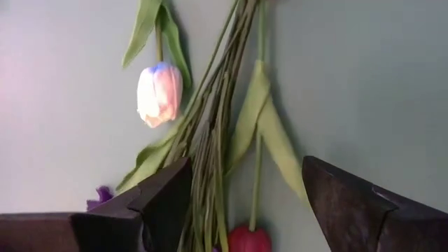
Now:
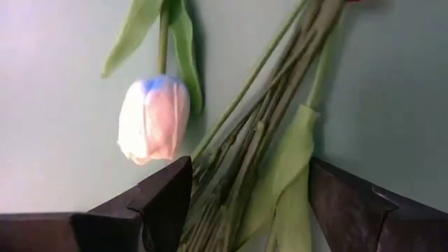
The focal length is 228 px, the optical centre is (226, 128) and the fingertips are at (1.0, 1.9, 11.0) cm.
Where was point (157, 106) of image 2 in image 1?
[161, 80]
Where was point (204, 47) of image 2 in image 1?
[187, 44]
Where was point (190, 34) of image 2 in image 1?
[176, 34]
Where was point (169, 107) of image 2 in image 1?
[169, 81]
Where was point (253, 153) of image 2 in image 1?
[224, 94]
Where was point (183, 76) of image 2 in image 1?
[175, 63]
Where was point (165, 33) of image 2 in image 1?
[160, 37]
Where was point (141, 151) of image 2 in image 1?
[154, 111]
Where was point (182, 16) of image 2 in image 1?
[171, 24]
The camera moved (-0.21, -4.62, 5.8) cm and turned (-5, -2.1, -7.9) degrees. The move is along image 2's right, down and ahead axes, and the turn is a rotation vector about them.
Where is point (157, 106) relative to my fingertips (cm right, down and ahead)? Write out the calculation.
Match in image 1: (161, 80)
Lens distortion: small
With the camera's turn undone = (161, 80) rotated by (5, 2.1, 7.9) degrees = (177, 51)
Disparity in y = 51 - 106 = -55 px
Pixels from centre = 51 - 128 = -77 px
Depth = (focal length * move down - pixels from centre * move ahead) / disparity = (228 * (-4.62) - (-77) * 5.8) / (-55) = (-1053.36 - (-446.6)) / (-55) = -606.76 / (-55) = 11.0 cm
Right of the camera = (x - centre x) * depth / focal length = (157 - 226) * 11.0 / 228 = -3.3 cm
Down from the camera = (y - centre y) * depth / focal length = (106 - 128) * 11.0 / 228 = -1.1 cm
From the fingertips = (right, down, depth) - fingertips = (-3.3, -1.1, 11.0) - (1.0, 1.9, 11.0) = (-4.3, -3.0, 0.0) cm
Between the fingers? no
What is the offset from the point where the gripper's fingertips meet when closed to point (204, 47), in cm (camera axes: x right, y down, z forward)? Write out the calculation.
Match in image 1: (187, 44)
Lens distortion: small
With the camera's turn undone = (187, 44) rotated by (5, 2.1, 7.9) degrees = (208, 17)
Disparity in y = 17 - 47 = -30 px
Pixels from centre = 17 - 128 = -111 px
Depth = (focal length * move down - pixels from centre * move ahead) / disparity = (228 * (-4.62) - (-111) * 5.8) / (-30) = (-1053.36 - (-643.8)) / (-30) = -409.56 / (-30) = 13.7 cm
Right of the camera = (x - centre x) * depth / focal length = (204 - 226) * 13.7 / 228 = -1.3 cm
Down from the camera = (y - centre y) * depth / focal length = (47 - 128) * 13.7 / 228 = -4.9 cm
From the fingertips = (right, down, depth) - fingertips = (-1.3, -4.9, 13.7) - (1.0, 1.9, 11.0) = (-2.3, -6.8, 2.7) cm
Between the fingers? no
